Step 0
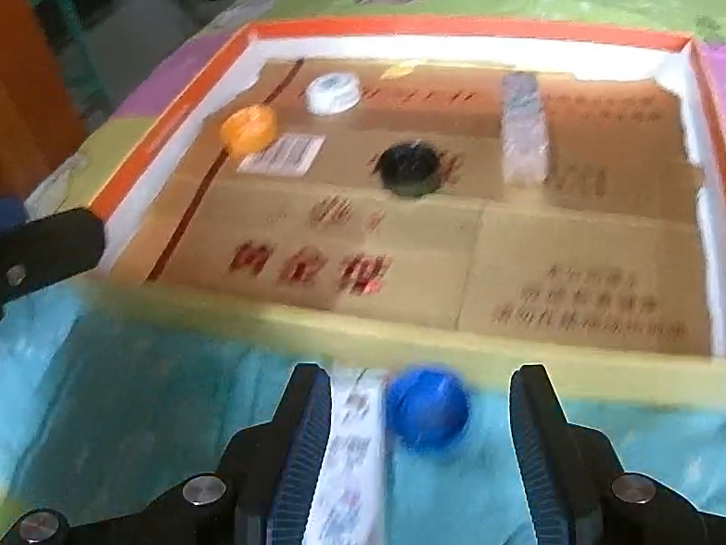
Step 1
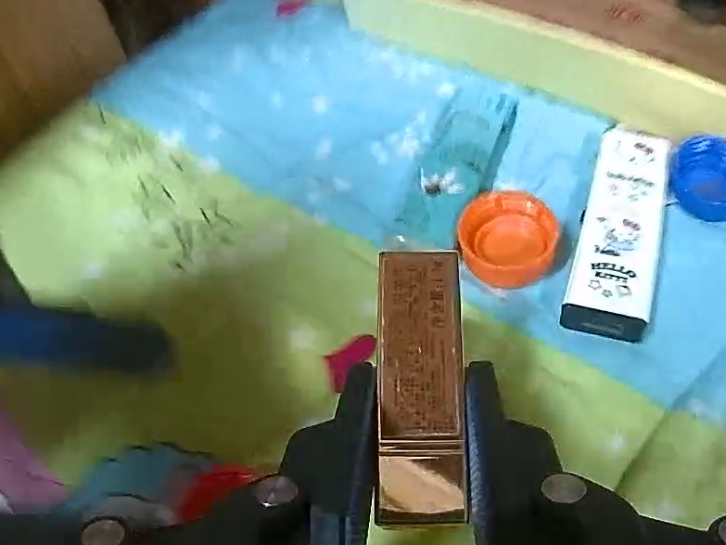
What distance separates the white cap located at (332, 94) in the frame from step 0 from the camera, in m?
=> Depth: 0.324 metres.
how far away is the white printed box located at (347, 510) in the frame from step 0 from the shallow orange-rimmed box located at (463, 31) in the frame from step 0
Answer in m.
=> 0.282 metres or so.
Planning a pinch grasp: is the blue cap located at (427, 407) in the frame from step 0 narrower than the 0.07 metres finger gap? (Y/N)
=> Y.
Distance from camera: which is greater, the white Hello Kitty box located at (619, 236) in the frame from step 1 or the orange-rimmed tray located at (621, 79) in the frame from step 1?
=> The orange-rimmed tray lies farther out.
